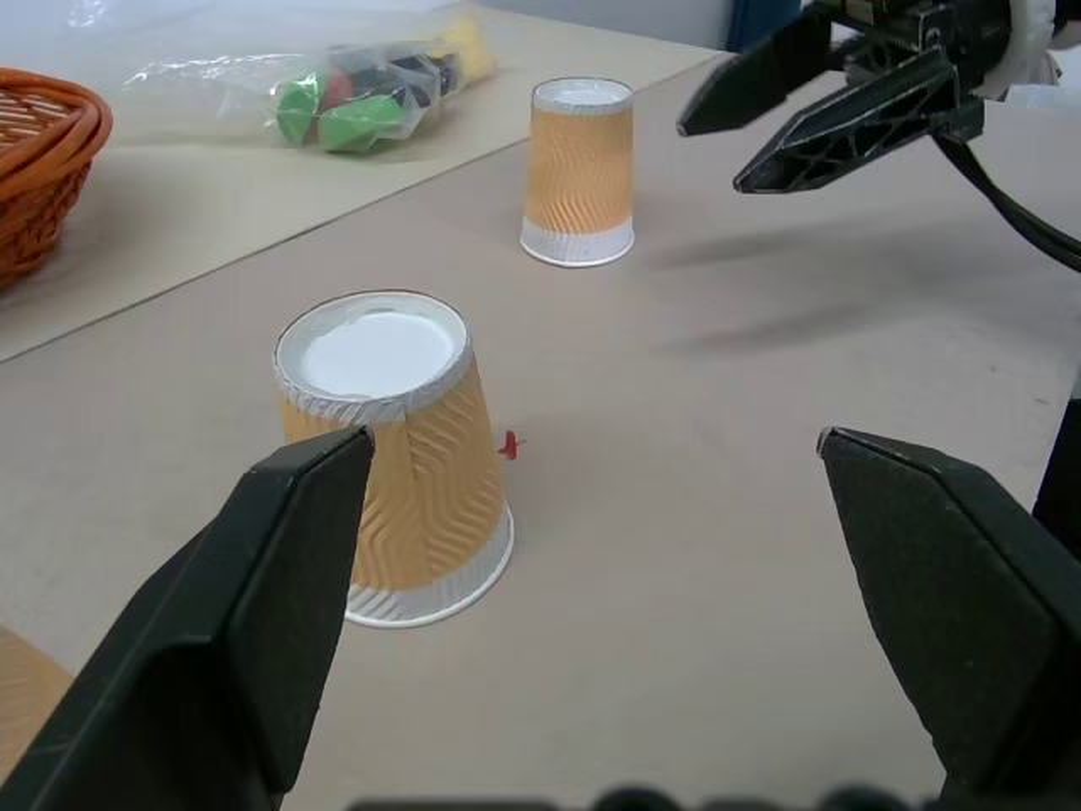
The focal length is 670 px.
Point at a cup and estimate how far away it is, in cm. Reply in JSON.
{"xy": [380, 359], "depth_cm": 17.3}
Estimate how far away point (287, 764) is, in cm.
6.8
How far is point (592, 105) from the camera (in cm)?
32.7
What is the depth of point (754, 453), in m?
0.259
